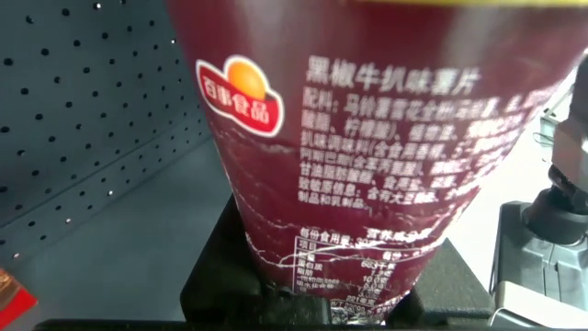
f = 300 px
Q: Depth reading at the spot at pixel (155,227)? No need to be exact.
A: 353 mm
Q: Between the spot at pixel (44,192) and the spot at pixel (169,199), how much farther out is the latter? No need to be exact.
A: 100 mm
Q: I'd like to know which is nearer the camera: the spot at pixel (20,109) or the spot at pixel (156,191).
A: The spot at pixel (20,109)
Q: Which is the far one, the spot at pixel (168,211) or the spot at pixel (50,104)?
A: The spot at pixel (168,211)
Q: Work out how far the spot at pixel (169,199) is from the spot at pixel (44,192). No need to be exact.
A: 129 mm
